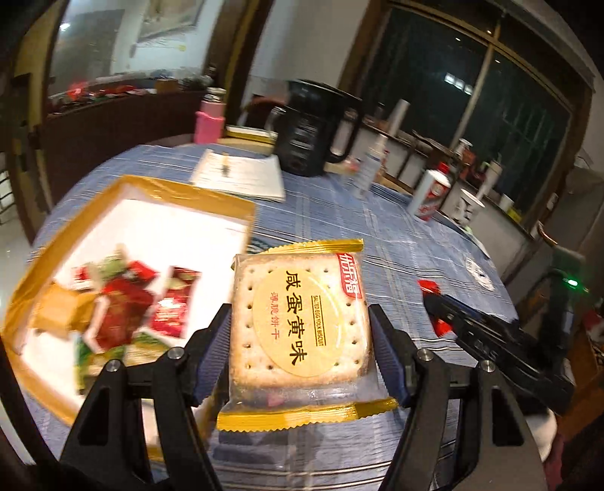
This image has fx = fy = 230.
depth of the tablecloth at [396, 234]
473 millimetres
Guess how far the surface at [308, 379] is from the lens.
92 millimetres
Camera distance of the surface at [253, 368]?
93 millimetres
